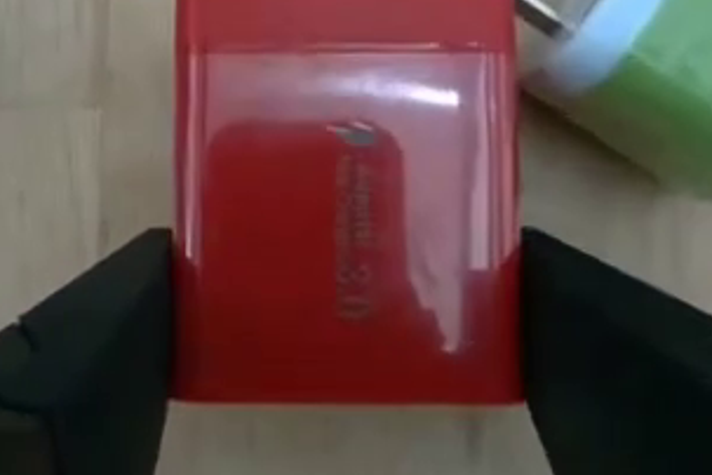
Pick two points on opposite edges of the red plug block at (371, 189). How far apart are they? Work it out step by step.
Actual span ~ 4.2 cm
Endpoints: (179, 189), (515, 189)
Span in pixels = 515 - 179 = 336 px
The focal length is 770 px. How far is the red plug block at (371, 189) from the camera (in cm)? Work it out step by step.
Distance = focal length * actual span / span in pixels = 770 * 4.2 / 336 = 9.6 cm
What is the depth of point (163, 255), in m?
0.10
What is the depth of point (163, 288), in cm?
9.1
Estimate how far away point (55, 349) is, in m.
0.07
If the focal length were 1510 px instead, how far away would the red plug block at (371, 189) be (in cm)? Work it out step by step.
Distance = focal length * actual span / span in pixels = 1510 * 4.2 / 336 = 18.9 cm
